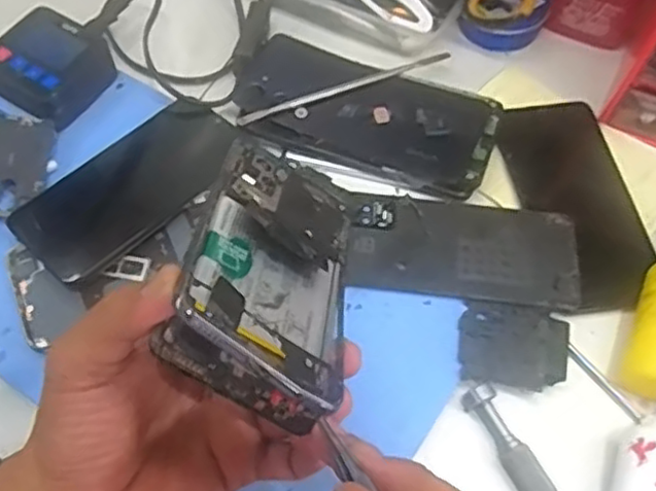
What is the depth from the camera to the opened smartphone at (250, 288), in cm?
30.4
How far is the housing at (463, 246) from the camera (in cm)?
43.3
